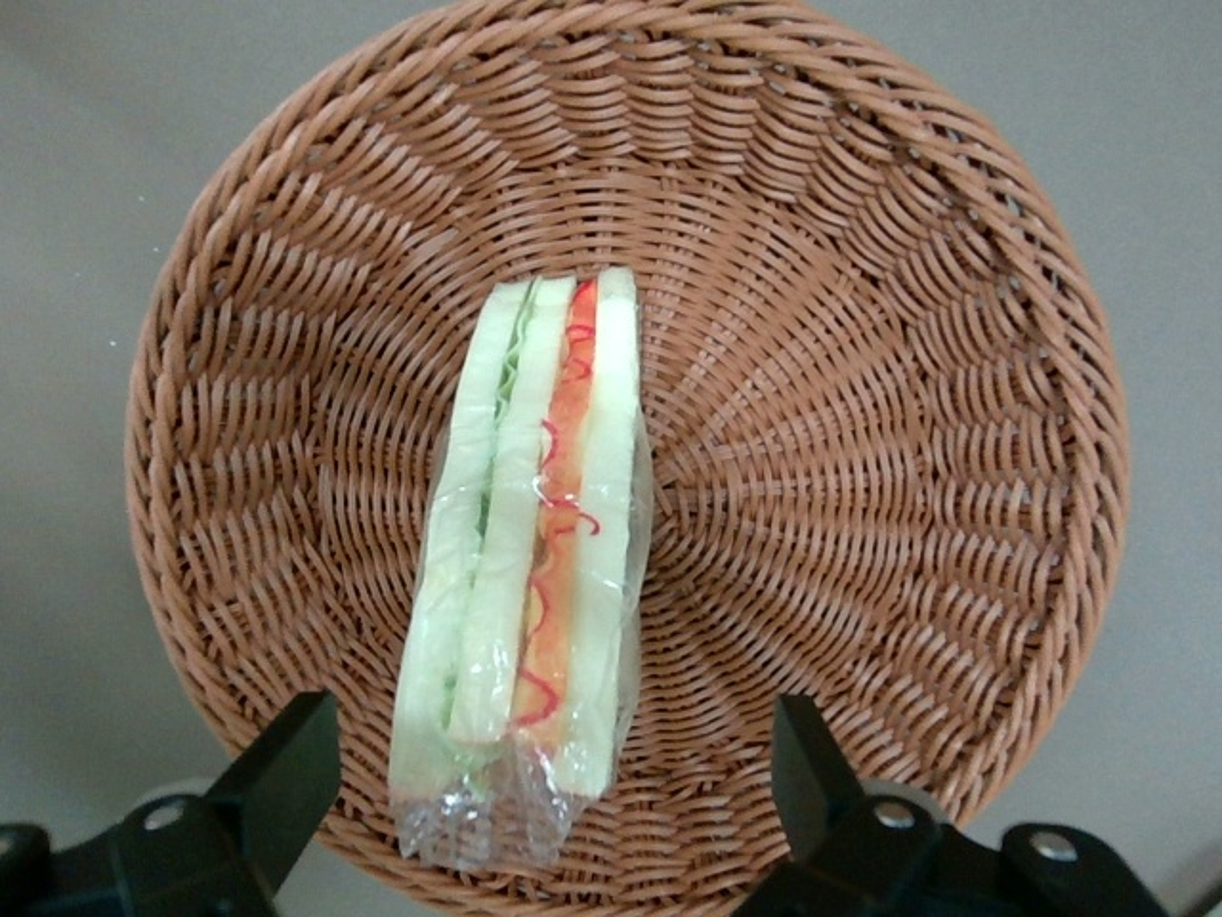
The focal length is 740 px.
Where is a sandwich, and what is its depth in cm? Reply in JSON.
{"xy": [526, 554], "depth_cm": 17.0}
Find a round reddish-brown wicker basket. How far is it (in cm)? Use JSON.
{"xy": [917, 478], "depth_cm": 25.3}
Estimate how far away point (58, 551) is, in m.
0.29
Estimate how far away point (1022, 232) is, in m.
0.20
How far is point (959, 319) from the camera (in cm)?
22.3
